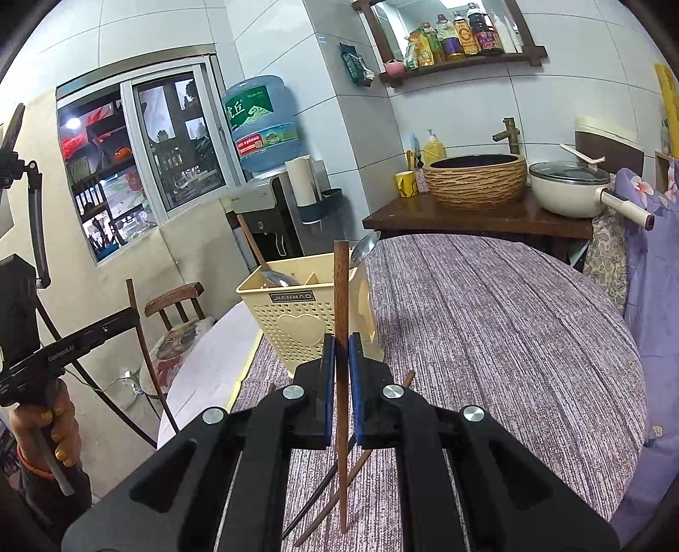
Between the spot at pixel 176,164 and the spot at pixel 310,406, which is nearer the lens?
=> the spot at pixel 310,406
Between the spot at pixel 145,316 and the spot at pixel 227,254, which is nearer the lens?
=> the spot at pixel 145,316
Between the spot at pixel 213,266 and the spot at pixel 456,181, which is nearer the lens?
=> the spot at pixel 456,181
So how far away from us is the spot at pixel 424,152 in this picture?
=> 100.7 centimeters
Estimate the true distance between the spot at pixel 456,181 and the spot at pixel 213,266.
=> 96.8 centimeters
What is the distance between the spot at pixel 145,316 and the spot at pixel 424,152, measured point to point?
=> 128.4 centimeters
